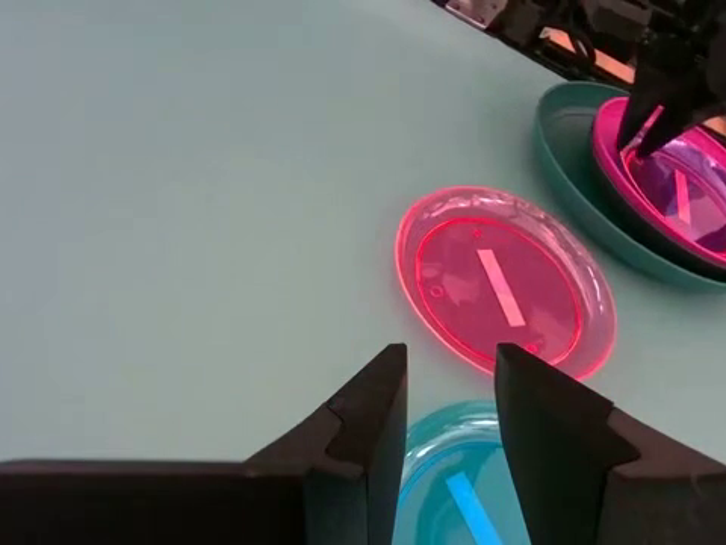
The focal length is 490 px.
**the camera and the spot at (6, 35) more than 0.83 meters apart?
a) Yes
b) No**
b)

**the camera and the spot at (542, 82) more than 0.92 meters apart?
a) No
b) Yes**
a)

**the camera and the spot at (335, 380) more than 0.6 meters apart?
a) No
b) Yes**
a)

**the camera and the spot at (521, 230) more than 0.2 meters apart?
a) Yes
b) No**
a)

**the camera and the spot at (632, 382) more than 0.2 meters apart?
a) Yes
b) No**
a)

